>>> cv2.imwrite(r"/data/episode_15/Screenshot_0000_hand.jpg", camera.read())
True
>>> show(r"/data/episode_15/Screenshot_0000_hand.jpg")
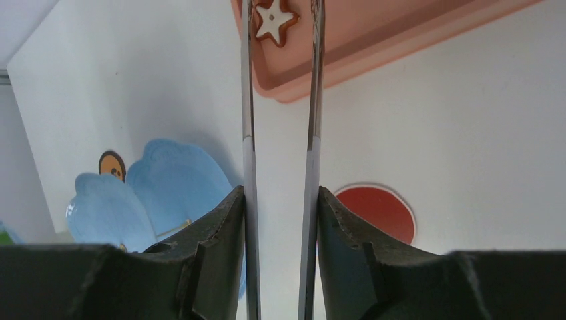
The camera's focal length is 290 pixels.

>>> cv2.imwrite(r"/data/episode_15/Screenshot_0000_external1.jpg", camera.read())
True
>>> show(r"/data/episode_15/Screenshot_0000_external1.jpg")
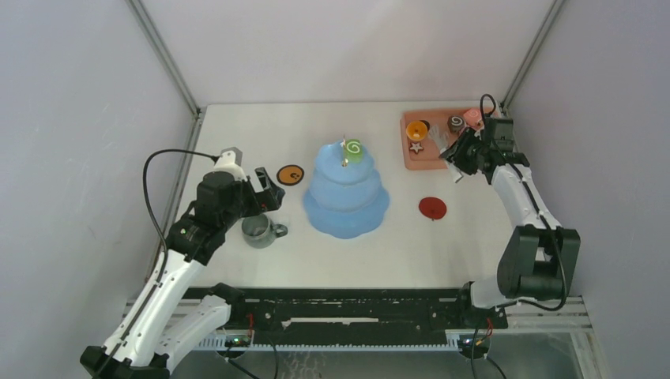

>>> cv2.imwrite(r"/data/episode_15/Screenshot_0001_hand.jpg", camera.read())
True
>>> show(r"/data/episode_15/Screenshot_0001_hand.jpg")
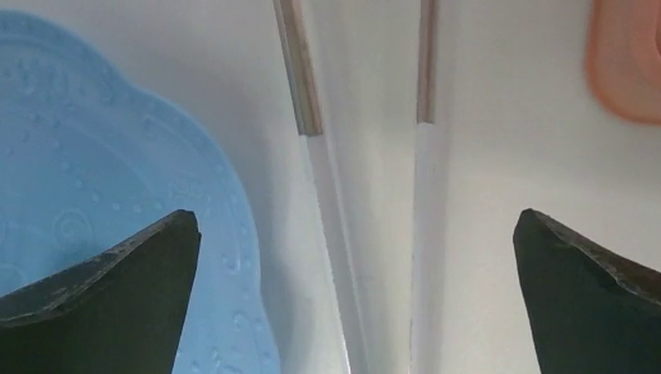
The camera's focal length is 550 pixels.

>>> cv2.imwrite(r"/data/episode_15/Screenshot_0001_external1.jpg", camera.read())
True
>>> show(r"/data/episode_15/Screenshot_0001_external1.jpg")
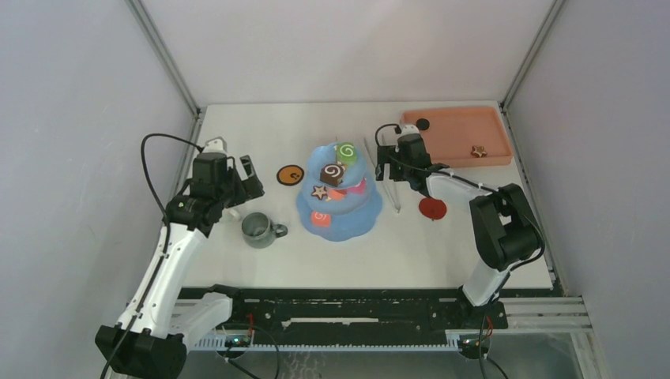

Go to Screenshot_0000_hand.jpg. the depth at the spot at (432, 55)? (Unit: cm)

roughly 23.2 centimetres

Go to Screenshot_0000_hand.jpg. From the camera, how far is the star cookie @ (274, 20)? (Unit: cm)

roughly 27.0 centimetres

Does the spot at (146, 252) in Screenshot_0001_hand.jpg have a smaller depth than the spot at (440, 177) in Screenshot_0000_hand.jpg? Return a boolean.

true

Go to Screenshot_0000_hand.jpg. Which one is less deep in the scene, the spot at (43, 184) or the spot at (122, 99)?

the spot at (122, 99)

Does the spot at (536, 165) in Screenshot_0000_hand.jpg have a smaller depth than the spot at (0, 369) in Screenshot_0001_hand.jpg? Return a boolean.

false

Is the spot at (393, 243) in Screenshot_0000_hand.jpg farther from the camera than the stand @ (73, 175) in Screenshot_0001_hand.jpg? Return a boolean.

false

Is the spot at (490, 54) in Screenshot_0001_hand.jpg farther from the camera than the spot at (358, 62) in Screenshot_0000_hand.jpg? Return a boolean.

false

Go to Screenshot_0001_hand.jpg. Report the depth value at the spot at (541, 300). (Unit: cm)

roughly 12.7 centimetres

